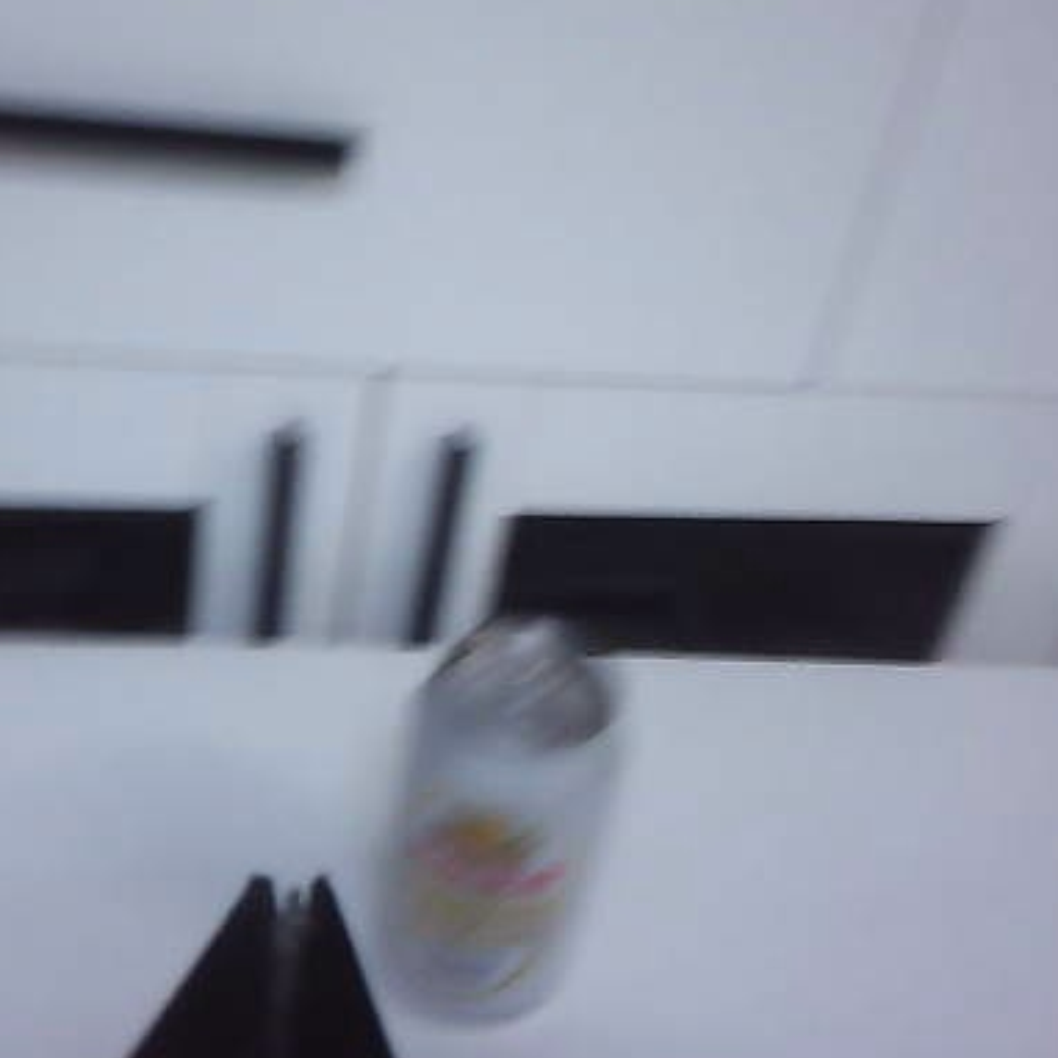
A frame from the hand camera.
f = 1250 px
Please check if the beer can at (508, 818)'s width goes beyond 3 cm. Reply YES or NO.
YES.
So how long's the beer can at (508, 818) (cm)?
My estimate is 12.6 cm.
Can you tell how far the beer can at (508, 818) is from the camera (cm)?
35.2 cm from the camera.
